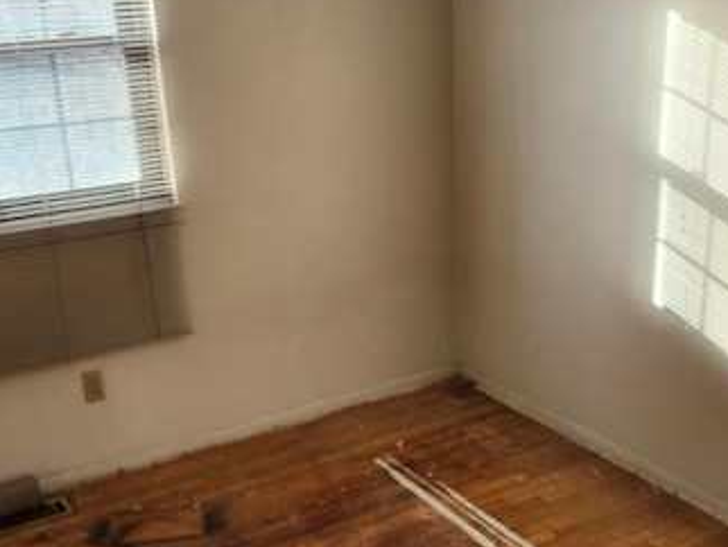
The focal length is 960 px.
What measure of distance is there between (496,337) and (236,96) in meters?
1.41

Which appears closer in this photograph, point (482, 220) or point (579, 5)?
point (579, 5)

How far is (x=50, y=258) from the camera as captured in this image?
3174 mm

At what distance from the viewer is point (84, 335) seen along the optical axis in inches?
129

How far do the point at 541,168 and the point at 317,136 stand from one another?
825 millimetres

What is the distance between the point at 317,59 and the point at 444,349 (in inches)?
52.8

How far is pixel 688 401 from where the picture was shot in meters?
2.99

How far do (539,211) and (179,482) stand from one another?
63.5 inches

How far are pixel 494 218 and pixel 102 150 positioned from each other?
148 cm

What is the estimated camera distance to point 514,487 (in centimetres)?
320

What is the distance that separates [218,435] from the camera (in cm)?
364

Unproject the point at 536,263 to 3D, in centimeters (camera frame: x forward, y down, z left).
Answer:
(357, -4, -65)

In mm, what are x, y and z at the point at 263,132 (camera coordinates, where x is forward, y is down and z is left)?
(3467, -498, 355)

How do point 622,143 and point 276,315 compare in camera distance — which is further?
point 276,315

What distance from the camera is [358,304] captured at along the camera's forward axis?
383 centimetres

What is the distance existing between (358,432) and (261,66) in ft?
4.59

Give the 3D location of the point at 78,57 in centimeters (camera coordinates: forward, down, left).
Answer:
(311, -67, 90)

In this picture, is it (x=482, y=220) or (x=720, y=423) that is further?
(x=482, y=220)

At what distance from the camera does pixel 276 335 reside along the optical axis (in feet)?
12.1

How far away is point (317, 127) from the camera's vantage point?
3572 mm

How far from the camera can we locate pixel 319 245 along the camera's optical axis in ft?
12.1
